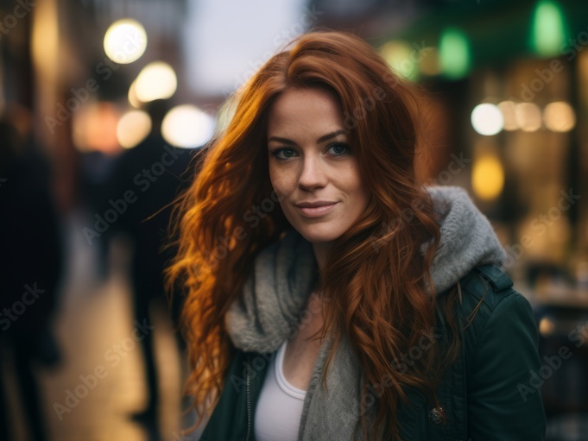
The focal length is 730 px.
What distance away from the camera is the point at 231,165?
7.00 feet

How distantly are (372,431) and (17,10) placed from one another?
1406cm

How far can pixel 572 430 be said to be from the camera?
13.2 ft

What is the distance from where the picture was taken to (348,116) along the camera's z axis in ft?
5.83

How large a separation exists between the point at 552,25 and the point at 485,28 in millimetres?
2249

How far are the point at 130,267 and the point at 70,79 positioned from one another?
64.4 feet

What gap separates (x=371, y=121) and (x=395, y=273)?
1.24 feet

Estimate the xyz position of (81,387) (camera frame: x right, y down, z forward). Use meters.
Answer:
(-1.97, 1.55, 6.86)

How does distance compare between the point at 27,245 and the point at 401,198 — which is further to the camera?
the point at 27,245

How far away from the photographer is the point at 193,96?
79.2m

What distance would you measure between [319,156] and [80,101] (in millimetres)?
24779

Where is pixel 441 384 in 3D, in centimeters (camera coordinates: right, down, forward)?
(35, 39, 171)

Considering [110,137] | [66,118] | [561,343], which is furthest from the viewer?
[110,137]

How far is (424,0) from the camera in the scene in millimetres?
15253

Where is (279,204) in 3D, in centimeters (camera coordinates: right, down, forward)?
(-4, -5, 224)

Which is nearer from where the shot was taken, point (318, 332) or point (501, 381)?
point (501, 381)

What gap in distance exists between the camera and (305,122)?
5.94 feet

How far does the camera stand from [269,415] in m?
1.97

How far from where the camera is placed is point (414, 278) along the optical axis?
177 centimetres

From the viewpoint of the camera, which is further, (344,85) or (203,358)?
(203,358)

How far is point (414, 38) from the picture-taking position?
14504 millimetres

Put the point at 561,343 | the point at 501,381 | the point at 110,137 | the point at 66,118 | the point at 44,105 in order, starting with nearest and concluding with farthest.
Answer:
1. the point at 501,381
2. the point at 561,343
3. the point at 44,105
4. the point at 66,118
5. the point at 110,137

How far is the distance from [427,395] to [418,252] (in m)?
0.35
